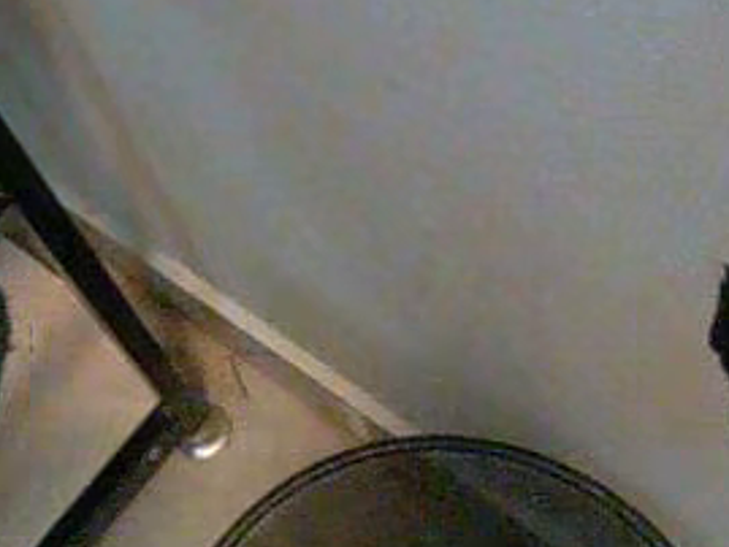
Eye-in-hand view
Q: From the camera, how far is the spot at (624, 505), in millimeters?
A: ~515 millimeters
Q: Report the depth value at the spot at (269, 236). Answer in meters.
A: ~0.574 meters
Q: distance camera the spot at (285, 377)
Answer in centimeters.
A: ~81.5 centimeters
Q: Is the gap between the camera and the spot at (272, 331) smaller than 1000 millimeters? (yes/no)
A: yes
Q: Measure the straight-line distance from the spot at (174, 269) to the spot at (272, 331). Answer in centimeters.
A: ~8.8 centimeters
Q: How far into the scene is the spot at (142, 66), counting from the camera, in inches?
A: ~19.8 inches
